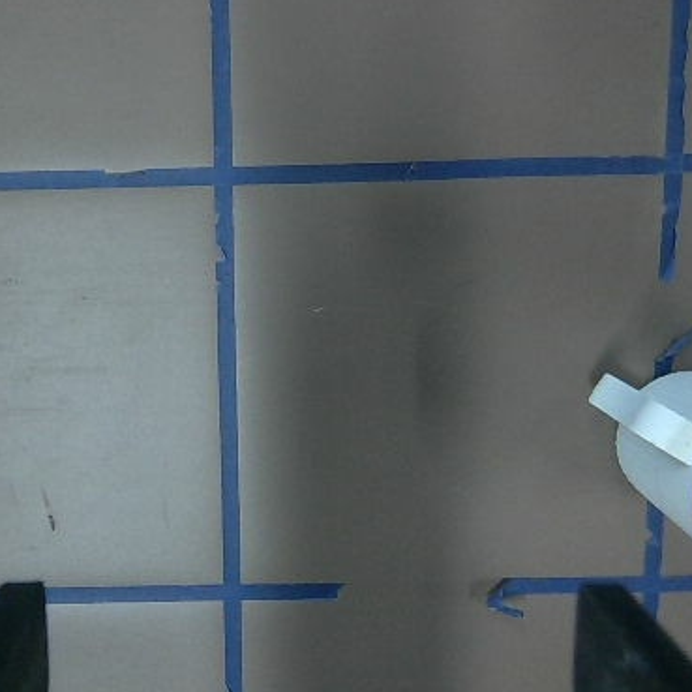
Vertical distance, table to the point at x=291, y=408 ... 0.0 cm
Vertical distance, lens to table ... 46.9 cm
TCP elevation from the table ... 31.9 cm
